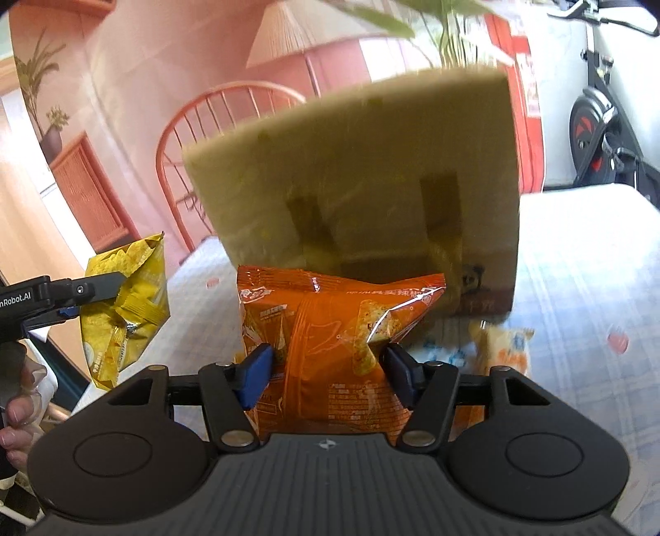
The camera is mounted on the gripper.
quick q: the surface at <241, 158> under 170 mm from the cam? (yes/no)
no
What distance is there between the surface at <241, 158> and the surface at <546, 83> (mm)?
roughly 1640 mm
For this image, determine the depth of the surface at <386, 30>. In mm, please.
roughly 442 mm
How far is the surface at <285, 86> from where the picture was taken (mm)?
roughly 511 mm
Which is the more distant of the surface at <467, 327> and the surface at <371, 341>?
the surface at <467, 327>
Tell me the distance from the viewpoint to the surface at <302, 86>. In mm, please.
roughly 513 mm
